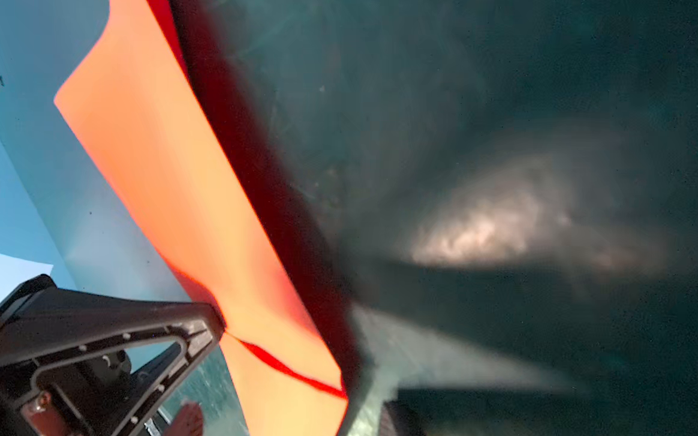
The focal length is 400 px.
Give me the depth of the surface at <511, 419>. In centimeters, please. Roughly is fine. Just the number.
7
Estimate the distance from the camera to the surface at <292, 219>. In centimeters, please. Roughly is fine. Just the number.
9
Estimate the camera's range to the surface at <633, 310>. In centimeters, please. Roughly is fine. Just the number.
5
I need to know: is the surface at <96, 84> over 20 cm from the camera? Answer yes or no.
No
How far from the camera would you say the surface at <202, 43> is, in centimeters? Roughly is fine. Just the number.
8
